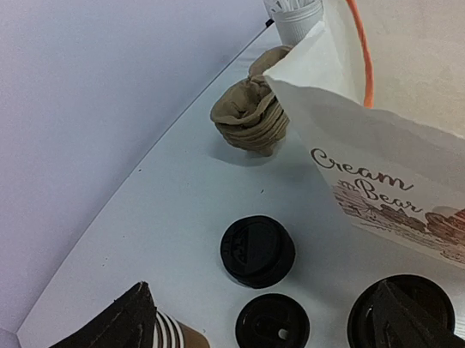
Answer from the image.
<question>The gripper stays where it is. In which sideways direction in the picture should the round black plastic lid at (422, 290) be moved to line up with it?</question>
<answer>left</answer>
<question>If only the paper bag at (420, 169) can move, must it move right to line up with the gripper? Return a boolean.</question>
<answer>false</answer>
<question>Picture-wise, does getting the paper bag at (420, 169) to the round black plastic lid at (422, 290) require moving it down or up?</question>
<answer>down</answer>
